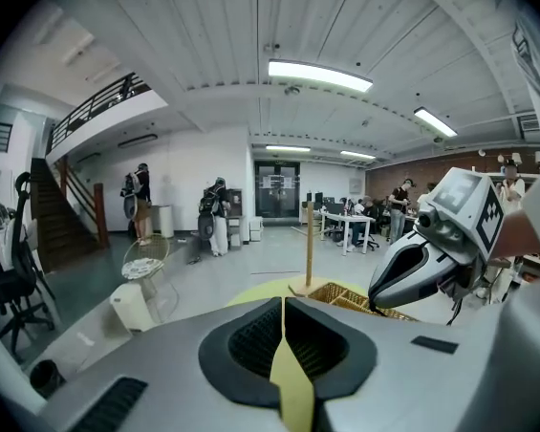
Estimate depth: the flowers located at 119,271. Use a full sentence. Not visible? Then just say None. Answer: None
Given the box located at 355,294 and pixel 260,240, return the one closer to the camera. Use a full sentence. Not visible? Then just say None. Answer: Between the box located at 355,294 and pixel 260,240, the one more in the foreground is the box located at 355,294.
